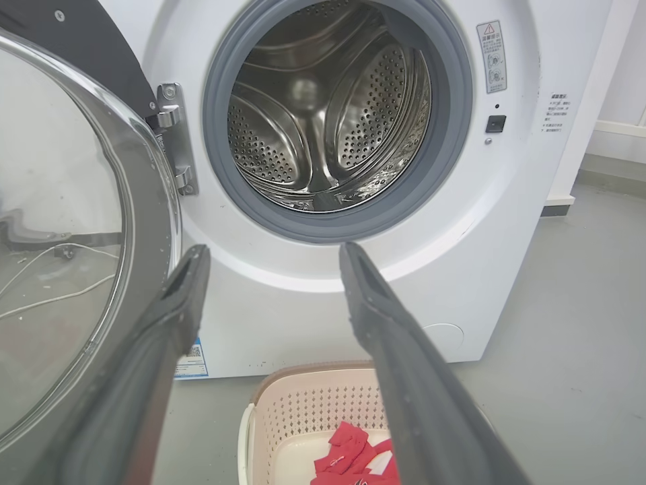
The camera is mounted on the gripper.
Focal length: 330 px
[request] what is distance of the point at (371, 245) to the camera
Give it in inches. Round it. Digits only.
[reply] 21
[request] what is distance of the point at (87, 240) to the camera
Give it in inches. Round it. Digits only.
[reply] 11
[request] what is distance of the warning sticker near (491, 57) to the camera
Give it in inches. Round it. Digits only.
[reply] 16
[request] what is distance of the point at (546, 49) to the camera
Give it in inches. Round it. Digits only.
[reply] 16
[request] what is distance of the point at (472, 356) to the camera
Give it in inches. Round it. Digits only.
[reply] 27
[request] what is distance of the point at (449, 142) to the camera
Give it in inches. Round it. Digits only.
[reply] 18
